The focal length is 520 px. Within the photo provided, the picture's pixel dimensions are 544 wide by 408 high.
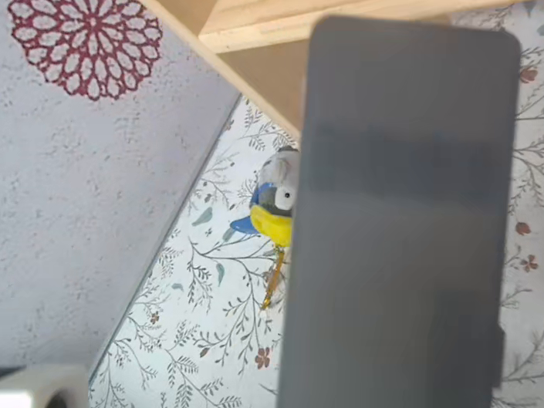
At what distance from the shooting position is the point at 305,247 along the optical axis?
183 mm

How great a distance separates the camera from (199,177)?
0.68 meters

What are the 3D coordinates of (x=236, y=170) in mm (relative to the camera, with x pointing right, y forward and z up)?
(-35, 633, 38)

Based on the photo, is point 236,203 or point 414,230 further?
point 236,203

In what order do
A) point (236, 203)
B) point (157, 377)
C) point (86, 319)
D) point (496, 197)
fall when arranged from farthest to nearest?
1. point (86, 319)
2. point (236, 203)
3. point (157, 377)
4. point (496, 197)

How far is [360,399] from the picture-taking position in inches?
6.79

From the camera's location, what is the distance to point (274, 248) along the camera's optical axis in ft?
1.72

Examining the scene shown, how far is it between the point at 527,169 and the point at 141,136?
51.7cm

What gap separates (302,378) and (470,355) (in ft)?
0.19

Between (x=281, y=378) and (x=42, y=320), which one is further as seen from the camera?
(x=42, y=320)

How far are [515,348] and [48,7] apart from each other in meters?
0.60

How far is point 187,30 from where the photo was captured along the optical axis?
1.028 ft

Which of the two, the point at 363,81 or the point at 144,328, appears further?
the point at 144,328

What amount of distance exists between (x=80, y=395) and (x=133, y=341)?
40.4 centimetres

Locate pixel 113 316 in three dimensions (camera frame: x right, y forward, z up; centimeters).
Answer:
(-19.8, 73.9, -13.8)

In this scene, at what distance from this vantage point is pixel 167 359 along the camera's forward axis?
560 mm

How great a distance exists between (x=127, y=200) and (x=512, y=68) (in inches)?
24.78

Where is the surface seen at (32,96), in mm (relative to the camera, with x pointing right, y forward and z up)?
(-260, 656, 114)

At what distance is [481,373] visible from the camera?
0.16 metres

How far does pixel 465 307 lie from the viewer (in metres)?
0.16

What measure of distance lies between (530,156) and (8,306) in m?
0.59

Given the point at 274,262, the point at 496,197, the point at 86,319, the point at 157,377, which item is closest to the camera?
the point at 496,197

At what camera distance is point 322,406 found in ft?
0.58
